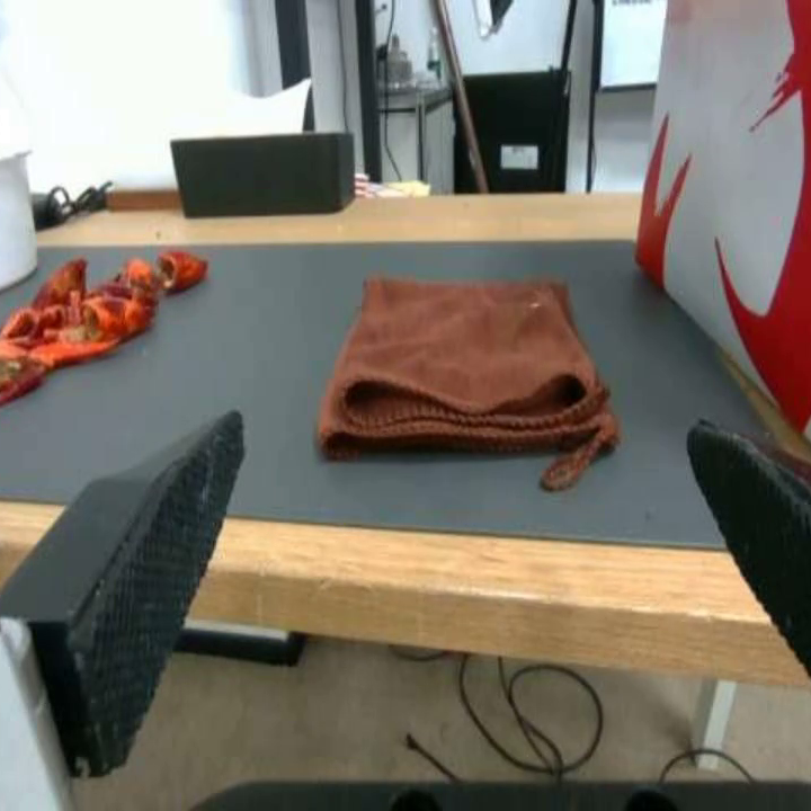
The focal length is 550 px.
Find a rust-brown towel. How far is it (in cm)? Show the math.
Position in the image: (455, 367)
Endpoints: (339, 355), (608, 394)
Span in pixels = √((608 − 339)² + (394 − 355)²) = 272 px
Physical span ≈ 14.0 cm
Depth = focal length × physical span / span in pixels = 550 × 14.0 / 272 = 28.3 cm
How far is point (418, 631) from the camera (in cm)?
18.6
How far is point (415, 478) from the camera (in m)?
0.229
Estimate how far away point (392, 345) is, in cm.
31.0
